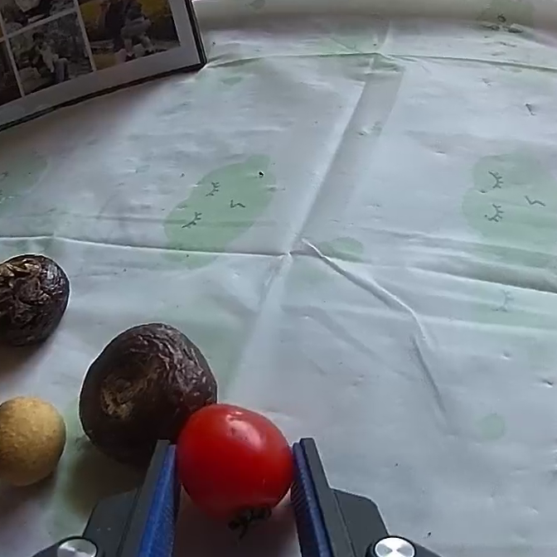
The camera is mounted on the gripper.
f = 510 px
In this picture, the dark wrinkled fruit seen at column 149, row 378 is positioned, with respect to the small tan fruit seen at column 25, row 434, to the right.
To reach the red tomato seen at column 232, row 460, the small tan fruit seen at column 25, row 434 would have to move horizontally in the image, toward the right.
